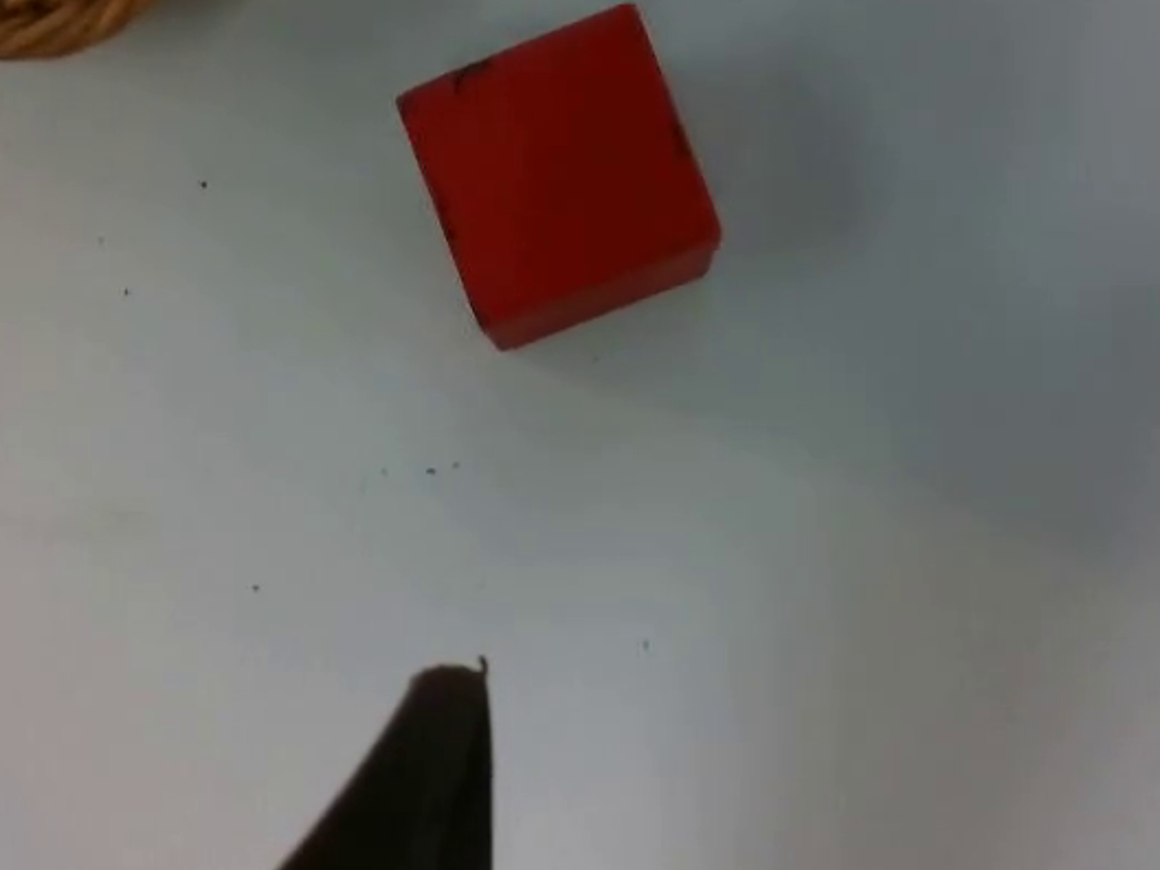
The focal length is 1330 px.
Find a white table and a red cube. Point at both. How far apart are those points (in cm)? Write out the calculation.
White table: pixel (901, 554), depth ≈ 28.8 cm
Red cube: pixel (559, 174), depth ≈ 24.9 cm
Difference across the image ≈ 10.6 cm
Depth difference = 28.8 - 24.9 = 3.9 cm
Straight-line distance = sqrt(difference across the image^2 + depth difference^2) = sqrt(10.6^2 + 3.9^2) = 11.3 cm
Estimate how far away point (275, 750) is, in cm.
29.1
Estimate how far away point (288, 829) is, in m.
0.289
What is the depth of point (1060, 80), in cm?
29.6
